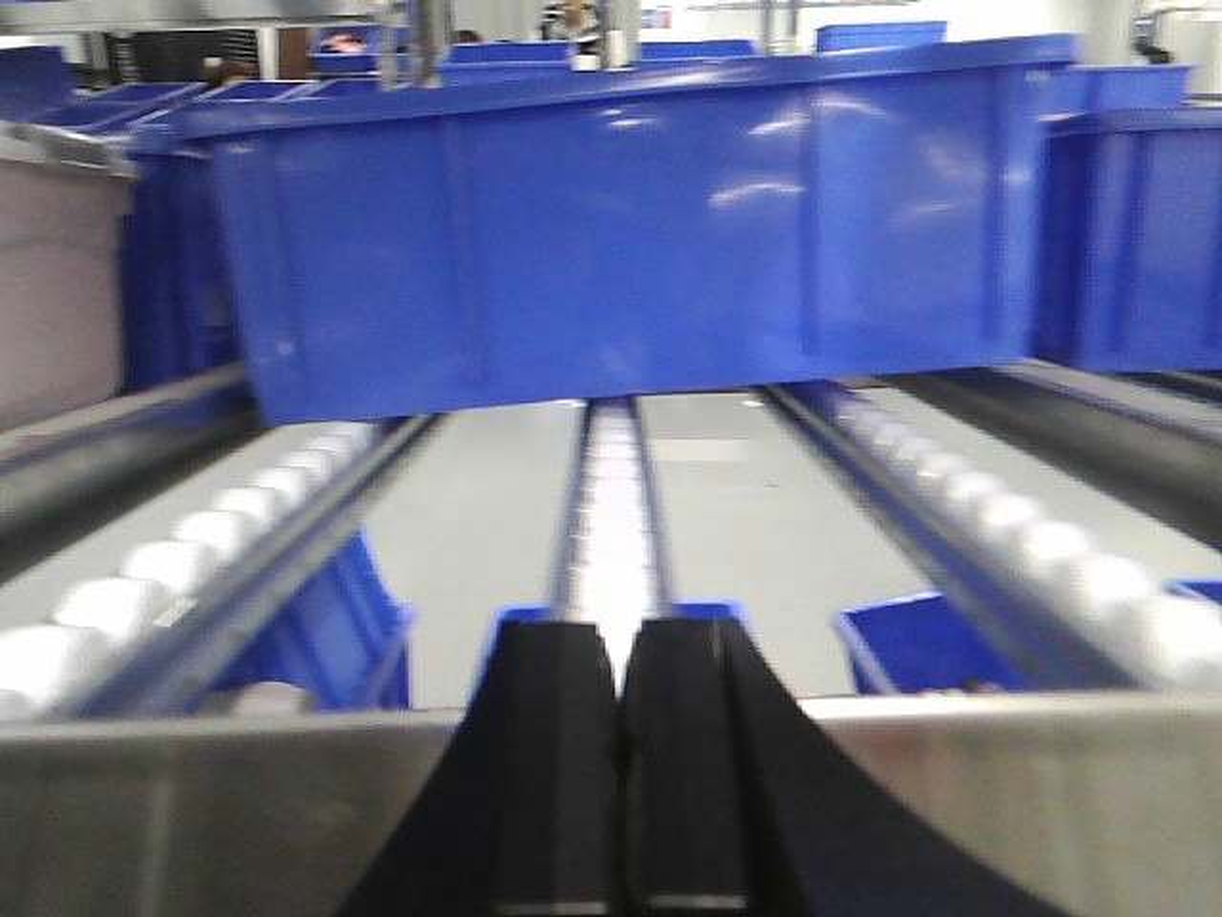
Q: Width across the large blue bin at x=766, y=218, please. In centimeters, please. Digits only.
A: 16.9
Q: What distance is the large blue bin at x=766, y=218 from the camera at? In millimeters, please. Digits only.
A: 517
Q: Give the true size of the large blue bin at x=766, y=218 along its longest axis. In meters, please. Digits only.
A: 0.437
